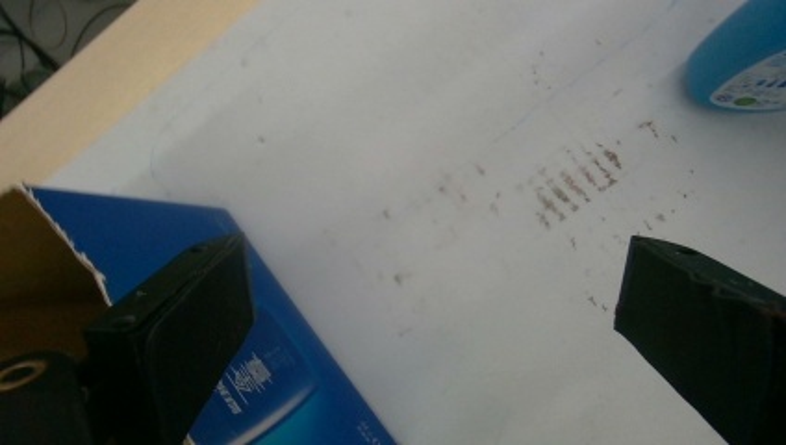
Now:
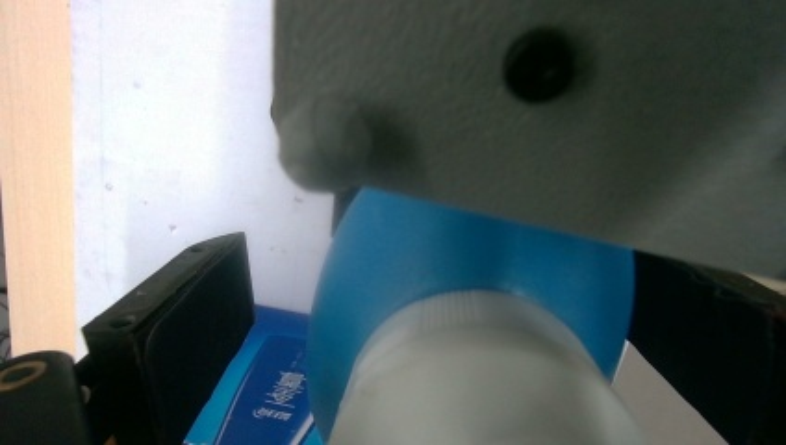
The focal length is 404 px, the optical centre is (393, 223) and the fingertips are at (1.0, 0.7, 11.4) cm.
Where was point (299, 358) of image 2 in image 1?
[277, 351]
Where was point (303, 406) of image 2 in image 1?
[270, 400]
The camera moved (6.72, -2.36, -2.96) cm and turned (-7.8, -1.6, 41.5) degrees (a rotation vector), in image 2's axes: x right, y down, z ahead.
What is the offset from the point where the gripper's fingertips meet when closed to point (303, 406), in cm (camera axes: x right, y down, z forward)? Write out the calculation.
Match in image 1: (270, 400)
Lens distortion: small
Without the rotation = (270, 400) rotated by (7.8, 1.6, -41.5) degrees = (408, 372)
Shift in x = 408 - 303 = 105 px
Pixels from centre = 408 - 393 = 15 px
Depth = (focal length * move right - pixels from centre * move ahead) / shift = (404 * 6.72 - 15 * (-2.96)) / 105 = (2714.88 - (-44.4)) / 105 = 2759.28 / 105 = 26.3 cm
Right of the camera = (x - centre x) * depth / focal length = (303 - 393) * 26.3 / 404 = -5.9 cm
Down from the camera = (y - centre y) * depth / focal length = (406 - 223) * 26.3 / 404 = 11.9 cm
From the fingertips = (right, down, depth) - fingertips = (-5.9, 11.9, 26.3) - (1.0, 0.7, 11.4) = (-6.9, 11.2, 14.9) cm
If I closed now, would that point be between the fingertips? no
